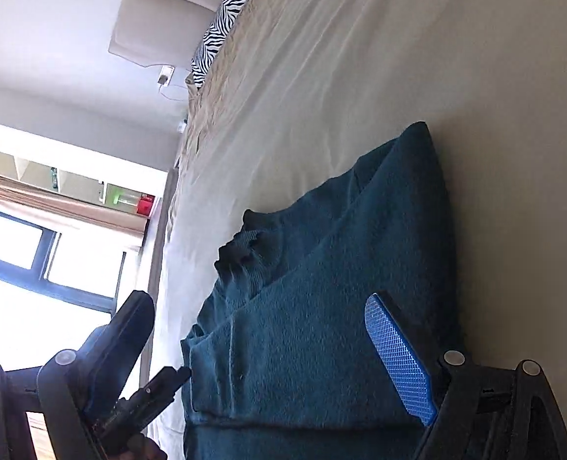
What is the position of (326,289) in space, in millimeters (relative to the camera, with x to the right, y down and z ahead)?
(32, 45, 225)

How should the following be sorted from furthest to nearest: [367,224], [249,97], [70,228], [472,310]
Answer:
[70,228], [249,97], [367,224], [472,310]

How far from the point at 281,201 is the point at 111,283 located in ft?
9.65

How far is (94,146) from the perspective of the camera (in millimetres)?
2022

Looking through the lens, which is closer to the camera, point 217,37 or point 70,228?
point 217,37

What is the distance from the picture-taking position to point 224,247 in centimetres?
43.4

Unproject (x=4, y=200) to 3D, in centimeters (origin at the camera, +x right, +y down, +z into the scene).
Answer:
(-275.3, -24.7, 208.2)

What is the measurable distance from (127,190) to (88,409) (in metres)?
2.93

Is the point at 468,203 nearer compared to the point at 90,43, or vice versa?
the point at 468,203

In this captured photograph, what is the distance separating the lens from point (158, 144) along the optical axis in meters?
2.35

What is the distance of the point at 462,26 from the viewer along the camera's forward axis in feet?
0.51

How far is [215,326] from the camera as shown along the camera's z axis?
0.42m

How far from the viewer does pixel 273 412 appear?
0.23 m

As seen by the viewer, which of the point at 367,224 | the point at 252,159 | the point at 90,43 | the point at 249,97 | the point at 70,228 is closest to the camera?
the point at 367,224

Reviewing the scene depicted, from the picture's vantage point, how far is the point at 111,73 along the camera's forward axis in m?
1.80

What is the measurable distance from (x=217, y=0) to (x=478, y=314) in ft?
5.84

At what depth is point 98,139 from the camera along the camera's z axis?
2062 millimetres

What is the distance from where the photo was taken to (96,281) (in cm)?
259.8

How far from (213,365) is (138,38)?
6.231ft

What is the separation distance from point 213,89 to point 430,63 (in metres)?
1.02

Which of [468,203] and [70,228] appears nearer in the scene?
[468,203]

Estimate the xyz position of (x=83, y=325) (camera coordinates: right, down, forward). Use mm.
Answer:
(-1857, 935, 2344)

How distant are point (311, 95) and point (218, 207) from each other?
295 mm
